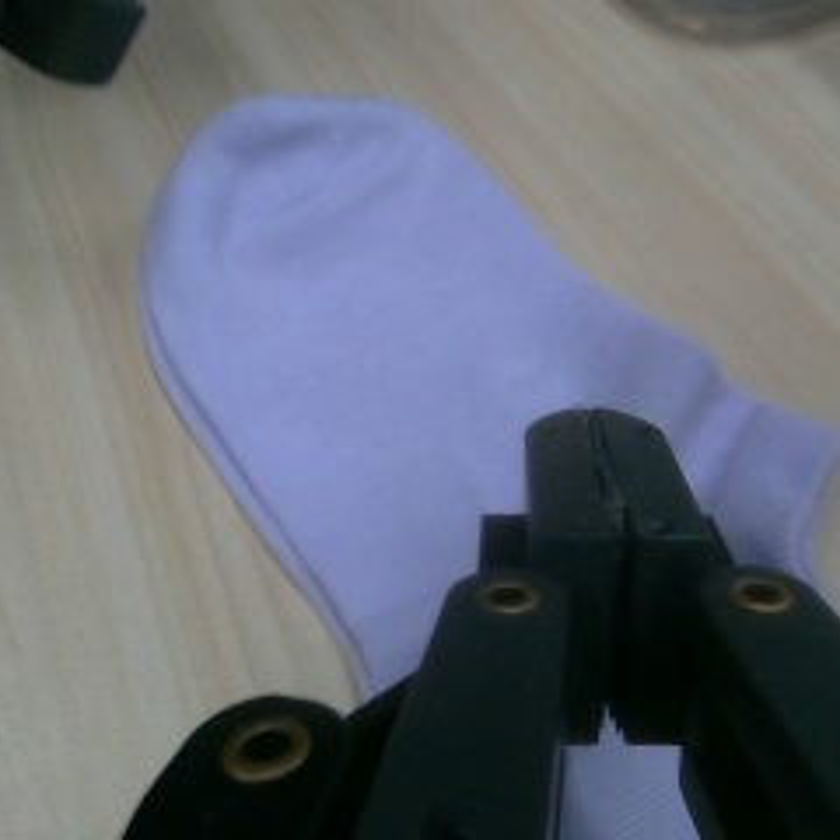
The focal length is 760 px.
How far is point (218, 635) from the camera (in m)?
0.13
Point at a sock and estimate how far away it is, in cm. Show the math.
Location: (372, 299)
Opposite edges: (317, 604), (577, 269)
Span in the image = √((577 − 317)² + (604 − 269)²) = 424 px
Actual span ≈ 9.2 cm
Distance = focal length × actual span ÷ span in the image = 760 × 9.2 ÷ 424 = 16.5 cm
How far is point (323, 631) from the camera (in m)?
0.14
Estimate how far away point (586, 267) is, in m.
0.18
